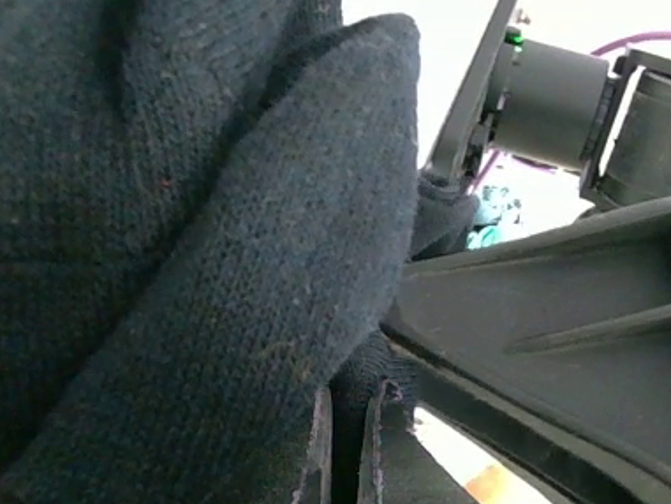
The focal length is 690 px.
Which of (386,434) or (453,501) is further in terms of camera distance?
(386,434)

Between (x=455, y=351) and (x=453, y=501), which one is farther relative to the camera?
(x=455, y=351)

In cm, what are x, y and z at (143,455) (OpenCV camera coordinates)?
(-2.6, 2.7, 9.3)

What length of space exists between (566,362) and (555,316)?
11mm

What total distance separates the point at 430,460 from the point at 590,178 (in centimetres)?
31.5

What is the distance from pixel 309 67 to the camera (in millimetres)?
109

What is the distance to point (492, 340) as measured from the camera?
150 millimetres

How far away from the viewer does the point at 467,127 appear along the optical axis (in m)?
0.329

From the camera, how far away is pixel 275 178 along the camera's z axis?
0.101 meters

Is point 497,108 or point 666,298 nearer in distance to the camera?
point 666,298

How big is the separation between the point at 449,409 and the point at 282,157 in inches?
3.35

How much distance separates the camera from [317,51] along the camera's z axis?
0.366ft

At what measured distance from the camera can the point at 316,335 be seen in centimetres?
10.3

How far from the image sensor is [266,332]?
9.7 cm

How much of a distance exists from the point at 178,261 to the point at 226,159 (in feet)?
0.055

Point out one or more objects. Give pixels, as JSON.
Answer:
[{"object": "bunched black knitted sock", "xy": [125, 182]}]

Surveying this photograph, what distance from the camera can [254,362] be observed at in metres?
0.097

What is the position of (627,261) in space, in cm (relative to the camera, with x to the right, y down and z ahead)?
(6.8, 0.2, 15.5)
